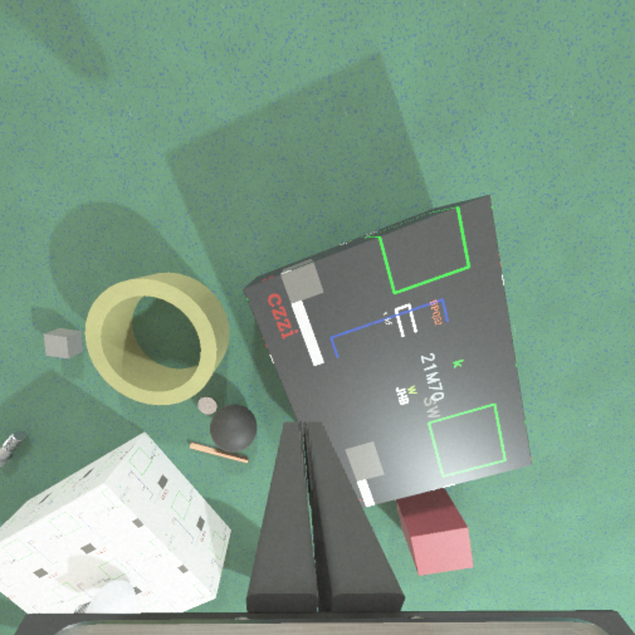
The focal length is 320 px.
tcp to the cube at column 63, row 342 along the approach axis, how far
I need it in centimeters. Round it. about 14 cm
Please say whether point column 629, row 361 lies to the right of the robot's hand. yes
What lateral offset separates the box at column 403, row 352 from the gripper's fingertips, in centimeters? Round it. right by 7 cm
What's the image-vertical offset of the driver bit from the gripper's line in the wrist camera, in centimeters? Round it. down by 15 cm
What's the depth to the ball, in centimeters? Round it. about 27 cm
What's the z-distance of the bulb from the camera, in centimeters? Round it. about 26 cm
